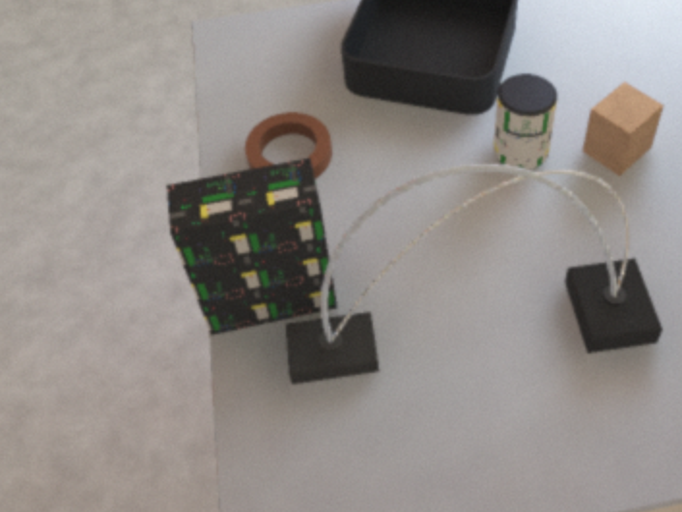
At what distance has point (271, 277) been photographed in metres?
0.938

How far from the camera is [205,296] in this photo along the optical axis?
94.4 centimetres

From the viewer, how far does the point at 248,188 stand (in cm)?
87.0

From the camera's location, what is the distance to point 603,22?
1259 mm

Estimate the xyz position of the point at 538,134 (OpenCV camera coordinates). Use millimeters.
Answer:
(245, -151, 1048)

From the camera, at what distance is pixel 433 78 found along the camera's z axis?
1.135 meters

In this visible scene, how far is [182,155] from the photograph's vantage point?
2.327 m

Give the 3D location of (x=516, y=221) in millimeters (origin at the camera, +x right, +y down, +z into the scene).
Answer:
(220, -44, 1063)

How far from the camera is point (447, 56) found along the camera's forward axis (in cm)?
123.7

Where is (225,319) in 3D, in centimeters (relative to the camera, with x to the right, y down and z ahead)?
(-12.8, 7.0, 98.7)

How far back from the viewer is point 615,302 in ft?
3.087

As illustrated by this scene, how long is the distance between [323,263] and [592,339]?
301 millimetres

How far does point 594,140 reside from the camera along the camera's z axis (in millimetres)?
1083
